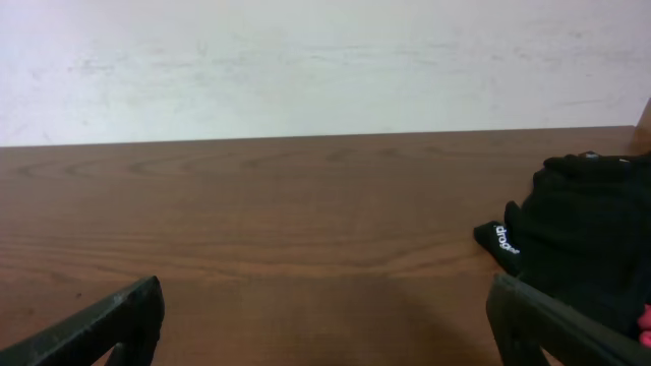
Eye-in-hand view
**Along the approach axis only, how far from the fingertips to the black fabric at pixel column 580, row 225?
A) 377 millimetres B) 191 millimetres C) 97 millimetres**
B

**Is the black fabric at pixel column 580, row 225 on the left or right of the gripper as seen in the photo?
A) left B) right**
B

